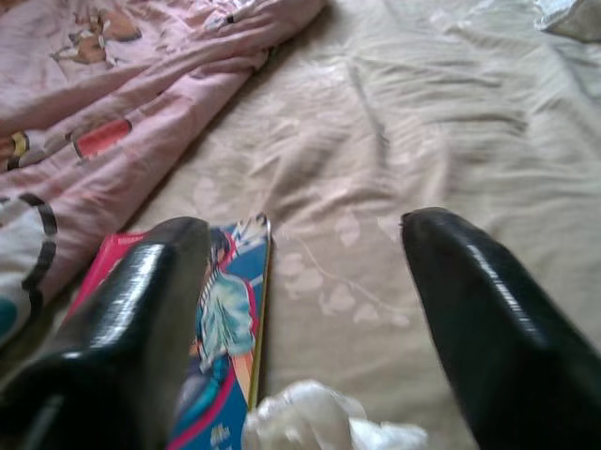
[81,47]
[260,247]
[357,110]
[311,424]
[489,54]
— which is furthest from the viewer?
[81,47]

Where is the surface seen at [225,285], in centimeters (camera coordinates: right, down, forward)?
(-4.6, 4.0, 23.4)

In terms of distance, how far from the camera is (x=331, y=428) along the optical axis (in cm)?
13.6

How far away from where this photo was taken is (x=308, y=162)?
32.6 cm

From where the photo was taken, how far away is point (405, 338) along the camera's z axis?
7.93 inches

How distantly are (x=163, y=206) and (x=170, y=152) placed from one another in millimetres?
58

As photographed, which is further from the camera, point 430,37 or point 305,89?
point 430,37

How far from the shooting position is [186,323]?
0.077 metres

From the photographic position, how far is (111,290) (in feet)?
0.201

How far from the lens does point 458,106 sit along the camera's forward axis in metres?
0.362

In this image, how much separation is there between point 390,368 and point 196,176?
23.5cm

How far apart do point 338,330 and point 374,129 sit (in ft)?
0.685

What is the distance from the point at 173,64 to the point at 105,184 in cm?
19.0

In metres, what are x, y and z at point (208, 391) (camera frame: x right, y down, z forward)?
(-0.045, 0.085, 0.186)

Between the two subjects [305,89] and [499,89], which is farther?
[305,89]

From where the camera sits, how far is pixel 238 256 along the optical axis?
25.0 centimetres

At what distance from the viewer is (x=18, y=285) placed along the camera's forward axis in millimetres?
237

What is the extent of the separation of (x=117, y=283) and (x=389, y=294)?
7.34 inches

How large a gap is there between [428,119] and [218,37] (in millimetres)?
270

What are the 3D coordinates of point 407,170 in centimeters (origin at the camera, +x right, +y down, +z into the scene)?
(8.8, -4.2, 30.5)

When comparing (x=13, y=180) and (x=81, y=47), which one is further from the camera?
(x=81, y=47)

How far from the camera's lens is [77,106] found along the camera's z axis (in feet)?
1.316

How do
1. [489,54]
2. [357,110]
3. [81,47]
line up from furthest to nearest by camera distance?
1. [81,47]
2. [489,54]
3. [357,110]
